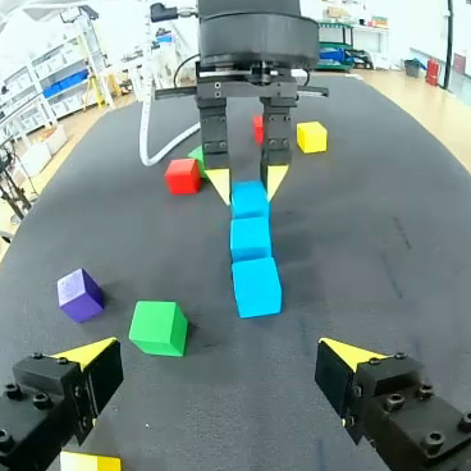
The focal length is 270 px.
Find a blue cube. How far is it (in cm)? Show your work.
Location: (259, 292)
Endpoints: (253, 259), (261, 315)
Apparent size = √((261 - 253)² + (315 - 259)²) = 57 px
Actual size ≈ 4.0 cm
Distance = focal length · actual size / apparent size = 270 · 4.0 / 57 = 18.9 cm
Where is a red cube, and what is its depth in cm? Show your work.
Location: (182, 177)
Endpoints: (165, 176), (200, 176)
Apparent size = 200 - 165 = 35 px
Actual size ≈ 3.8 cm
Distance = focal length · actual size / apparent size = 270 · 3.8 / 35 = 29.3 cm
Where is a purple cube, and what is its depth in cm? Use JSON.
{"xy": [79, 292], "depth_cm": 19.1}
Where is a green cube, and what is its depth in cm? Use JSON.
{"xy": [159, 328], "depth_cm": 16.4}
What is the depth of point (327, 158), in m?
0.308
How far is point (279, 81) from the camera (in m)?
0.170
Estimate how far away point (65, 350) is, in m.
0.192
